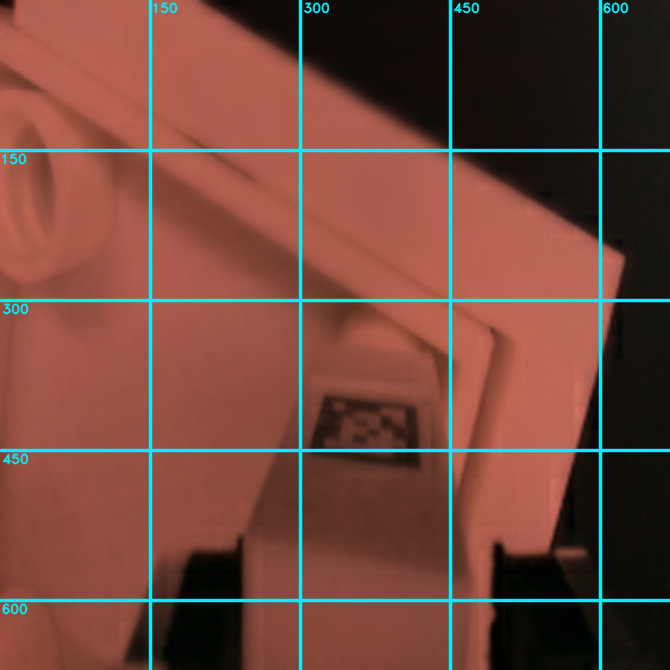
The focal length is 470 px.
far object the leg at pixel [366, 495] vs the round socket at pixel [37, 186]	The round socket
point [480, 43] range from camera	6 inches
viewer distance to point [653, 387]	6 inches
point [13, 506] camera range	7 inches
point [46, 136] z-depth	5 inches
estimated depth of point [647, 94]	5 inches
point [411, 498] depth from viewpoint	3 inches
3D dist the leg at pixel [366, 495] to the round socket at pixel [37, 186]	5 inches
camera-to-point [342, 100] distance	5 inches
